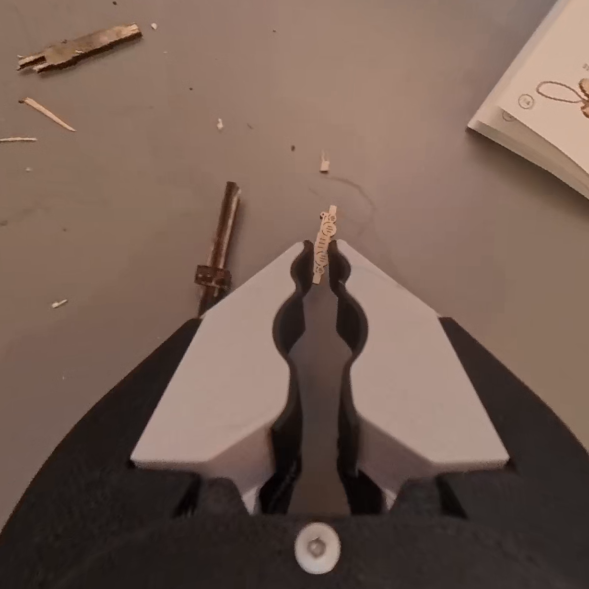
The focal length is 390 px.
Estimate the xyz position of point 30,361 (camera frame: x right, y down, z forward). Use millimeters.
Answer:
(-107, 27, 169)

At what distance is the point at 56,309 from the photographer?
0.561ft

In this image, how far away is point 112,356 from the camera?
167 millimetres

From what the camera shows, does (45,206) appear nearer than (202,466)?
No

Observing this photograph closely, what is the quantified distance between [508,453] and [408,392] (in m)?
0.019

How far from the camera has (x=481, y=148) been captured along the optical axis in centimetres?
16.8

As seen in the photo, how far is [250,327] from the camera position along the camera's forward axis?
3.63 inches

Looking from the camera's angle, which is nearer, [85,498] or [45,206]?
[85,498]

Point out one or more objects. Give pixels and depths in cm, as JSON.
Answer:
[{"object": "grey table", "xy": [410, 70], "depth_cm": 17.5}]

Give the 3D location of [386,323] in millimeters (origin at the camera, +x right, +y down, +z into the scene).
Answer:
(23, 7, 92)

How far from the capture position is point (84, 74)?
183mm

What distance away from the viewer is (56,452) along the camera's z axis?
0.069m

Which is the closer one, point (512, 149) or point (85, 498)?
point (85, 498)

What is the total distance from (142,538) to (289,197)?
0.463 feet

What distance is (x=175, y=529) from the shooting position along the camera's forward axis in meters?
0.053

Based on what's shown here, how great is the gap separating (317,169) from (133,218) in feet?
0.275

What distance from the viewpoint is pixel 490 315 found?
0.524ft

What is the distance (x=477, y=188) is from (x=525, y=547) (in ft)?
0.493
